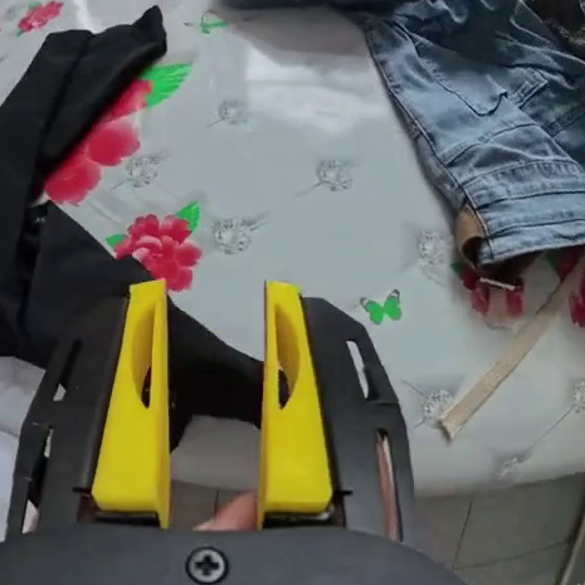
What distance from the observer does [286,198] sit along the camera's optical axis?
13.37 inches

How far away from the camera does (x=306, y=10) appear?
39.4cm

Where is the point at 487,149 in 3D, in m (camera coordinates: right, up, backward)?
(0.200, 0.137, -0.319)

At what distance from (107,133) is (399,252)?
13.17 inches

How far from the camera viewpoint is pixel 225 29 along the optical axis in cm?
37.7

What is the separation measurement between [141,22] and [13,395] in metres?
0.493

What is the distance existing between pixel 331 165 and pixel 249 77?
5.64 inches

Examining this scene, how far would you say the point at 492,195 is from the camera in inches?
12.39

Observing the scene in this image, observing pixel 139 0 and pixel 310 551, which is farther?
pixel 139 0

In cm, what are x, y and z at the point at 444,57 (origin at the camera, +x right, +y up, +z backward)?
(20.8, 28.5, -38.0)

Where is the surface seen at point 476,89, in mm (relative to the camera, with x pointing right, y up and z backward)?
(232, 233, -366)

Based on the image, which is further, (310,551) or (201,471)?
(201,471)

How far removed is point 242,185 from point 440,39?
1.070ft

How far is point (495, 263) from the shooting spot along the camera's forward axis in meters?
0.320

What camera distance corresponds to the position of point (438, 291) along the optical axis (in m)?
0.342

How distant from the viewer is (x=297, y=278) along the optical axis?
0.326 meters

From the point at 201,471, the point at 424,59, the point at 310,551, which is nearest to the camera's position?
the point at 310,551

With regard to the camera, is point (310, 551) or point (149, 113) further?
point (149, 113)

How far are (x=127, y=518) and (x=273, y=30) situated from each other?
0.496 m

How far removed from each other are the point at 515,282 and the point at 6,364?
20.37 inches

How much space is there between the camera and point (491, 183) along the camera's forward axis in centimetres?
31.7

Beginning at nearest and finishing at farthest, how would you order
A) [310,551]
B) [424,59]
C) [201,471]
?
[310,551], [201,471], [424,59]

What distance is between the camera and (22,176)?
0.292 m
